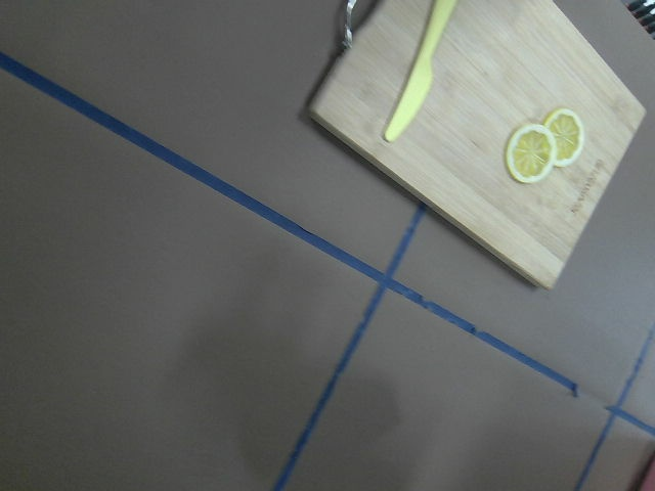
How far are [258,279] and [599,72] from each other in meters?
0.424

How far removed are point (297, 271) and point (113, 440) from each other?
0.210 m

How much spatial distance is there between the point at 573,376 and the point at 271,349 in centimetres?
38.7

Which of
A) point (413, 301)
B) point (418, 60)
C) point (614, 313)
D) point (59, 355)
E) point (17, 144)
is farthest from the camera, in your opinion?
point (614, 313)

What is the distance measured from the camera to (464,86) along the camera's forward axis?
452 mm

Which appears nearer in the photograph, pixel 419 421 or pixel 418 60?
pixel 418 60

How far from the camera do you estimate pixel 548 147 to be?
492 mm

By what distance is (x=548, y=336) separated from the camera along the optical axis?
558mm

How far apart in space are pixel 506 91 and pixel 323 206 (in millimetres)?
217

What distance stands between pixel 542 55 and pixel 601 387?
41.3cm

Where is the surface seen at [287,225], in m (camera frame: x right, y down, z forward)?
(-0.037, -0.020, 0.427)

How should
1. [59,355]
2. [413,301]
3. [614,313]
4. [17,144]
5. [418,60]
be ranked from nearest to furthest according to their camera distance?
[17,144] < [59,355] < [418,60] < [413,301] < [614,313]

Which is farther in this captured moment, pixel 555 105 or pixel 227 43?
pixel 555 105

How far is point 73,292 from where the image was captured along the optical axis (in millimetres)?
372

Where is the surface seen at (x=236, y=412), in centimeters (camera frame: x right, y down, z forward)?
(-8.3, 15.0, 43.5)

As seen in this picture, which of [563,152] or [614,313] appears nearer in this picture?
[563,152]

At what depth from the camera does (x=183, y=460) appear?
0.423 meters

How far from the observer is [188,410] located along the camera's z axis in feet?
1.374

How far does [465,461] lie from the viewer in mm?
539

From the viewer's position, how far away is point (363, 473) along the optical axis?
0.492 meters

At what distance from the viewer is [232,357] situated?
0.426 m

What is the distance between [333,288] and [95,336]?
20.6 centimetres

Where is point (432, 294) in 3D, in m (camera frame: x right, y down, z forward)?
(0.108, 0.047, 0.492)
